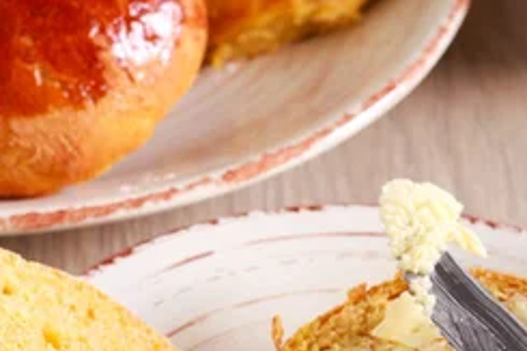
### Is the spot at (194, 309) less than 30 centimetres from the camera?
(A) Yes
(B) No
B

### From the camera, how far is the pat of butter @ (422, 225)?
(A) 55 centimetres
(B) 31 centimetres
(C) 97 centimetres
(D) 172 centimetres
A

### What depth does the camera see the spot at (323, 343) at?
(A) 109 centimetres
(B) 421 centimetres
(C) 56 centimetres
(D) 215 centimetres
C

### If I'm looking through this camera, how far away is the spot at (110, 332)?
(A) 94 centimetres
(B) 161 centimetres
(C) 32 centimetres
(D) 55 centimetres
D

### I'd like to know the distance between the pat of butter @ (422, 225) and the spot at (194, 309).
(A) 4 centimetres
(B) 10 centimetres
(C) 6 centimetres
C

